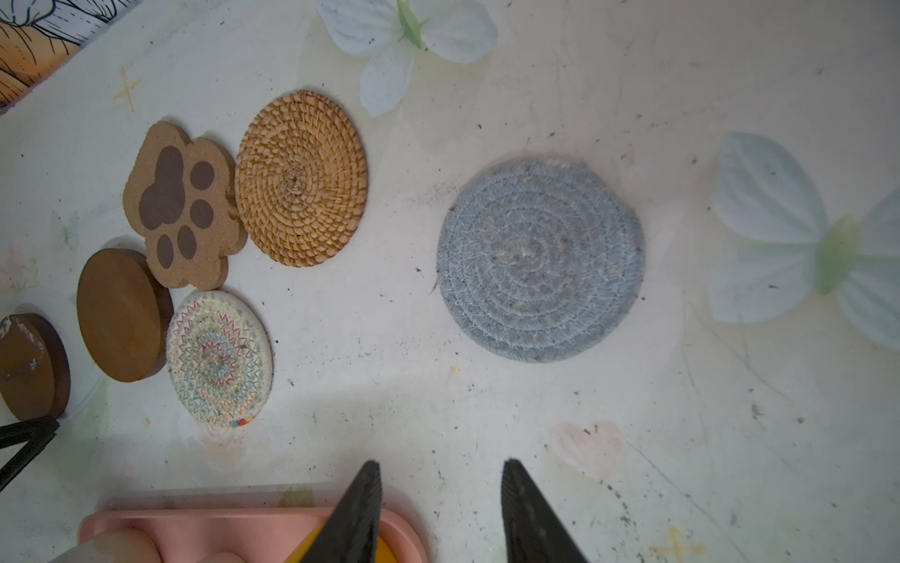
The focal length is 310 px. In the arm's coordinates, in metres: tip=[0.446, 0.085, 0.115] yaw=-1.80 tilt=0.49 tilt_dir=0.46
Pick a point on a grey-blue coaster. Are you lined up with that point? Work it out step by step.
Grey-blue coaster: pixel (542, 239)
Where the gripper would land: (492, 371)
Error right in the image: about 0.027 m
Error up in the image: about 0.072 m
Image right, in the arm's axes = (cos(yaw), sin(yaw)) = (cos(-1.80), sin(-1.80)) = (-0.227, -0.974)
Image up, in the arm's axes = (-sin(yaw), cos(yaw)) = (0.974, -0.227)
Move = error right * image right + error up * image up = 0.027 * (-0.227, -0.974) + 0.072 * (0.974, -0.227) = (0.064, -0.043) m
New position = tip + move = (0.446, 0.085) + (0.064, -0.043) = (0.510, 0.042) m
Distance to move = sqrt(0.064^2 + (-0.043)^2) = 0.077 m
Lined up (within 0.02 m)? 0.077 >= 0.02, so no
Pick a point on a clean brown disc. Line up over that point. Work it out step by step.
Clean brown disc: pixel (123, 300)
Where the gripper would land: (492, 371)
Error right in the image: about -0.311 m
Error up in the image: about 0.032 m
Image right, in the arm's axes = (cos(yaw), sin(yaw)) = (cos(-1.80), sin(-1.80)) = (-0.227, -0.974)
Image up, in the arm's axes = (-sin(yaw), cos(yaw)) = (0.974, -0.227)
Move = error right * image right + error up * image up = -0.311 * (-0.227, -0.974) + 0.032 * (0.974, -0.227) = (0.102, 0.296) m
New position = tip + move = (0.446, 0.085) + (0.102, 0.296) = (0.548, 0.381) m
Distance to move = sqrt(0.102^2 + 0.296^2) = 0.313 m
Lined up to begin with (within 0.02 m)? 0.313 >= 0.02, so no
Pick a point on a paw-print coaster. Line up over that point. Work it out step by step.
Paw-print coaster: pixel (179, 188)
Where the gripper would land: (492, 371)
Error right in the image: about -0.241 m
Error up in the image: about 0.115 m
Image right, in the arm's axes = (cos(yaw), sin(yaw)) = (cos(-1.80), sin(-1.80)) = (-0.227, -0.974)
Image up, in the arm's axes = (-sin(yaw), cos(yaw)) = (0.974, -0.227)
Move = error right * image right + error up * image up = -0.241 * (-0.227, -0.974) + 0.115 * (0.974, -0.227) = (0.167, 0.209) m
New position = tip + move = (0.446, 0.085) + (0.167, 0.209) = (0.613, 0.294) m
Distance to move = sqrt(0.167^2 + 0.209^2) = 0.268 m
Lined up to begin with (within 0.02 m)? 0.268 >= 0.02, so no
